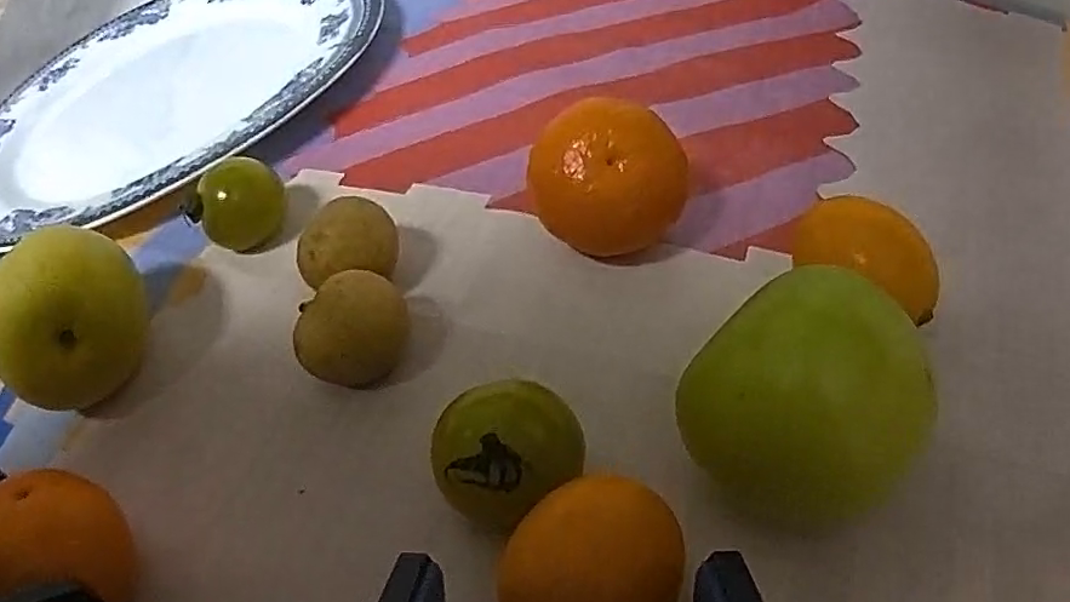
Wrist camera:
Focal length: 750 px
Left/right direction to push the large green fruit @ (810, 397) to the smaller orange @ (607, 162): left.
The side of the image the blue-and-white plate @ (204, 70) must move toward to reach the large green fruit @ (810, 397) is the right.
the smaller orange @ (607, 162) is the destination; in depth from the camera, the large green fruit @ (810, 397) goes farther
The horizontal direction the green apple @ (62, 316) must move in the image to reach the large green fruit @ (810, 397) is right.
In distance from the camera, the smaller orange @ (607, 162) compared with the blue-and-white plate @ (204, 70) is closer.
